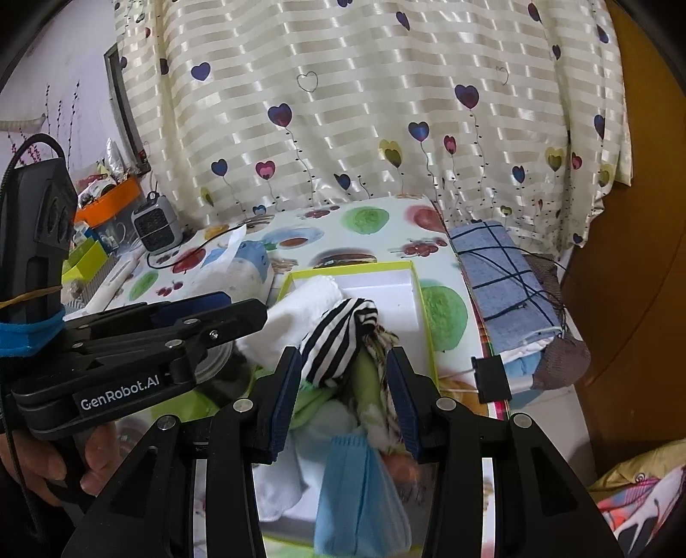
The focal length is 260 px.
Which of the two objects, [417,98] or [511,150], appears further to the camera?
[511,150]

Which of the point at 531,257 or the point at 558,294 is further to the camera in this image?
the point at 531,257

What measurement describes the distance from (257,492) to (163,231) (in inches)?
23.69

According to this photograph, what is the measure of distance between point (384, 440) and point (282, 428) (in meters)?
0.08

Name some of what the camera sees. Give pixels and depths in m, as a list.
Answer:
- light blue folded cloth (356, 485): 0.117 m
- zebra-striped roll (339, 339): 0.181 m

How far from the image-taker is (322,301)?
22.1 cm

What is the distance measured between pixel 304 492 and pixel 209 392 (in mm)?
114

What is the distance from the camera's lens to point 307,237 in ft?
1.47

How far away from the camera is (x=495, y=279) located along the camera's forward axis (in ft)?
1.73

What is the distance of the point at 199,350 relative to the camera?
0.10 m

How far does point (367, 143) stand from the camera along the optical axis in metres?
0.56

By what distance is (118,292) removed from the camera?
46.0cm

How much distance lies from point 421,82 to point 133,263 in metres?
0.81

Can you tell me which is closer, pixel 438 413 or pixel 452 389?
pixel 438 413

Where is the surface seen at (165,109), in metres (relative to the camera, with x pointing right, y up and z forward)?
(-0.447, 0.453, 0.441)

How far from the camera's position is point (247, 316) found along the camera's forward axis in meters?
0.14

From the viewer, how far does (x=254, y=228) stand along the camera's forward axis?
52.1 cm

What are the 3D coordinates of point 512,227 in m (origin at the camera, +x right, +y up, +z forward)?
(0.498, 0.175, 0.636)
